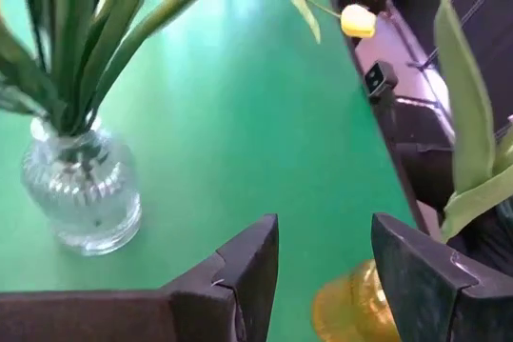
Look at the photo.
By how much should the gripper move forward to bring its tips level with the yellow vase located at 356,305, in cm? 9 cm
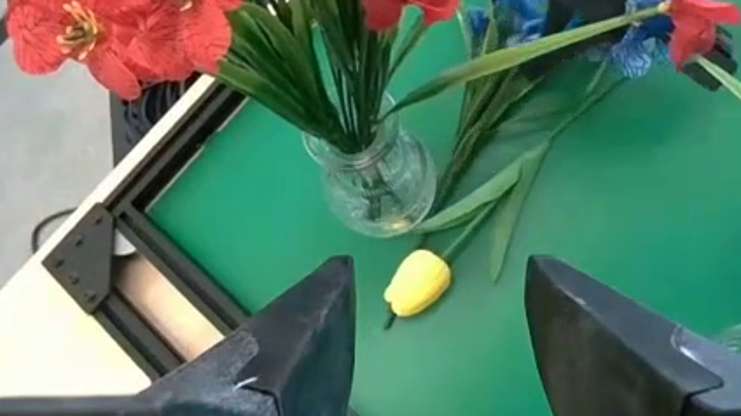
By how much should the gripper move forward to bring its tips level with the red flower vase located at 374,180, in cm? 20 cm
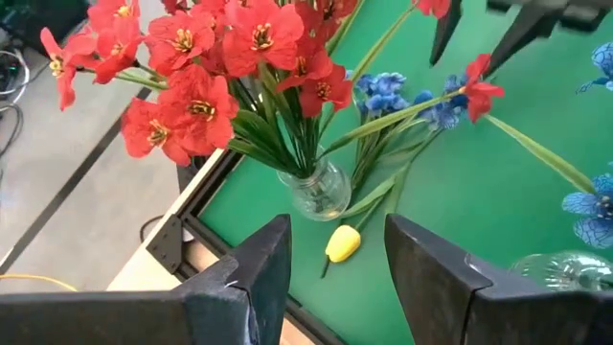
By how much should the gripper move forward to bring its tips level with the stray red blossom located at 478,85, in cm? 7 cm
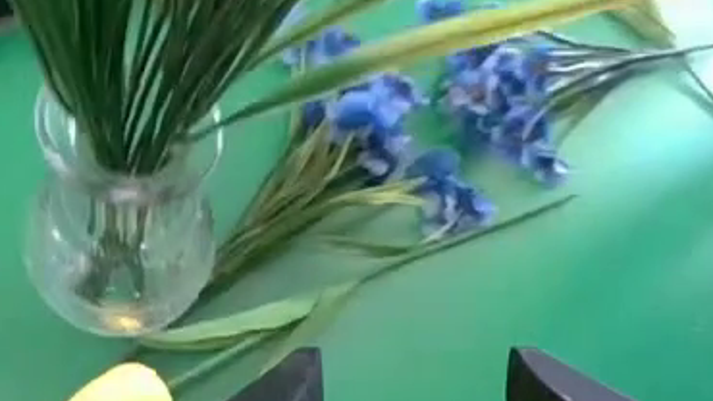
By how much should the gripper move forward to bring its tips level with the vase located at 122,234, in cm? 10 cm
